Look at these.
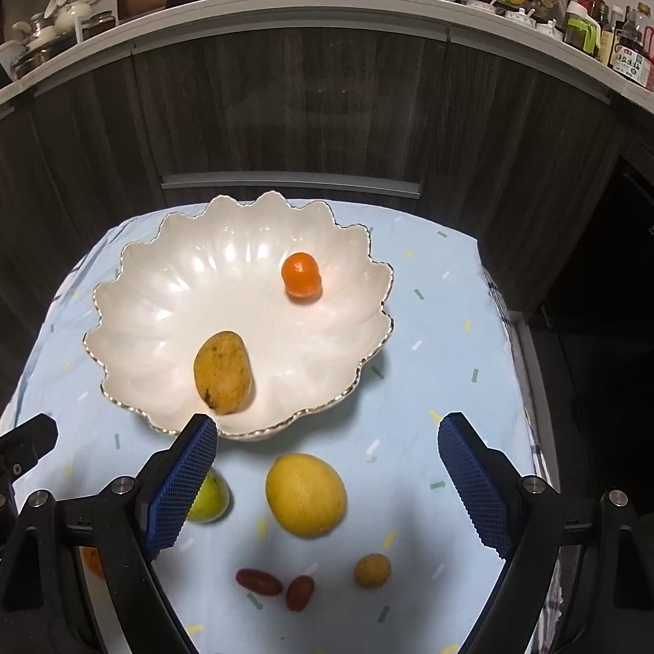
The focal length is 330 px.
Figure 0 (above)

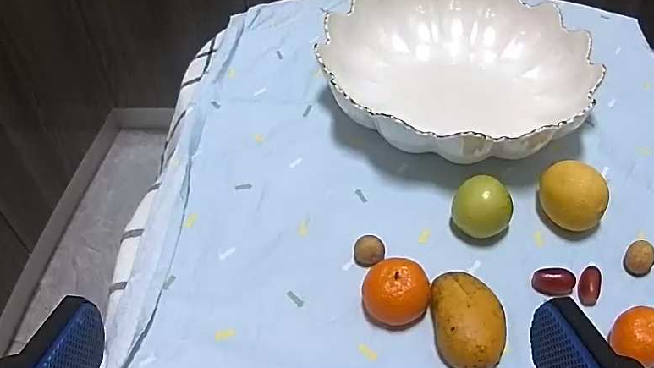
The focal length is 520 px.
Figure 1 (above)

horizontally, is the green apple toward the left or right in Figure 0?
left
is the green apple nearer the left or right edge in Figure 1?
right
